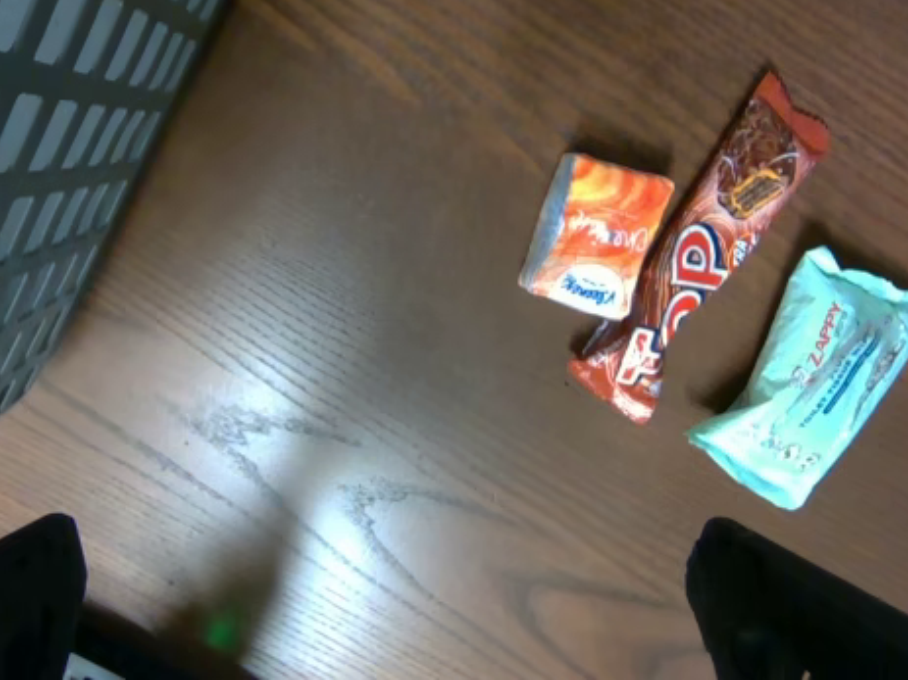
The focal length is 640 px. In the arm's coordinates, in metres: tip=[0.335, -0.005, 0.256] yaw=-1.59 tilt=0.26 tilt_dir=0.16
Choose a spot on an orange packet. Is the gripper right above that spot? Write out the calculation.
Orange packet: at (605, 202)
Going straight down, the gripper lands at: (401, 291)
Gap right in the image ≈ 0.099 m
Gap up in the image ≈ 0.051 m
Image right, in the arm's axes = (cos(yaw), sin(yaw)) = (cos(-1.59), sin(-1.59)) = (-0.019, -1.000)
Image up, in the arm's axes = (-sin(yaw), cos(yaw)) = (1.000, -0.019)
Move = gap right × image right + gap up × image up = 0.099 × (-0.019, -1.000) + 0.051 × (1.000, -0.019) = (0.049, -0.100) m
New position = tip + move = (0.335, -0.005) + (0.049, -0.100) = (0.384, -0.105) m
Distance to move = √(0.049² + (-0.100)²) = 0.111 m
Lined up (within 0.02 m)? 0.111 ≥ 0.02, so no
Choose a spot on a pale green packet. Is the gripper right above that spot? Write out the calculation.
Pale green packet: at (850, 324)
Going straight down, the gripper lands at: (401, 291)
Gap right in the image ≈ 0.220 m
Gap up in the image ≈ -0.006 m
Image right, in the arm's axes = (cos(yaw), sin(yaw)) = (cos(-1.59), sin(-1.59)) = (-0.019, -1.000)
Image up, in the arm's axes = (-sin(yaw), cos(yaw)) = (1.000, -0.019)
Move = gap right × image right + gap up × image up = 0.220 × (-0.019, -1.000) + (-0.006) × (1.000, -0.019) = (-0.010, -0.220) m
New position = tip + move = (0.335, -0.005) + (-0.010, -0.220) = (0.325, -0.225) m
Distance to move = √((-0.010)² + (-0.220)²) = 0.220 m
Lined up (within 0.02 m)? 0.220 ≥ 0.02, so no
